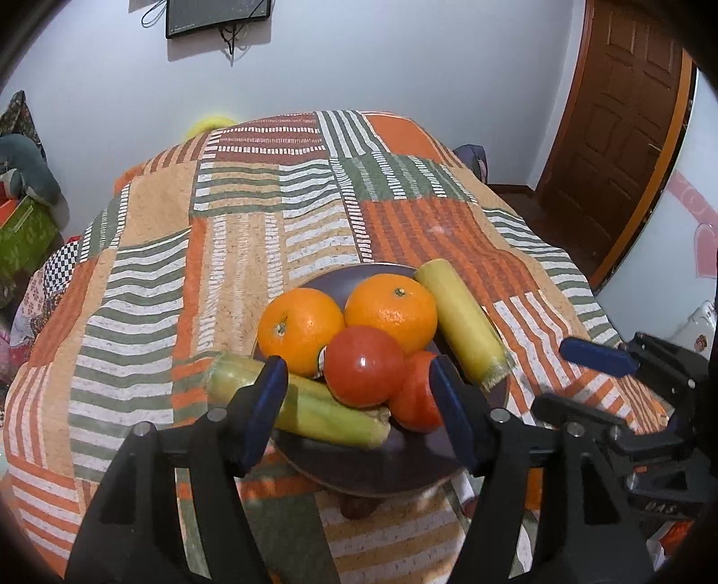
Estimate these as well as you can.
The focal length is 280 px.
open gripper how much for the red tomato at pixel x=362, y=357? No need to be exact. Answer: The red tomato at pixel x=362, y=357 is roughly 0.04 m across.
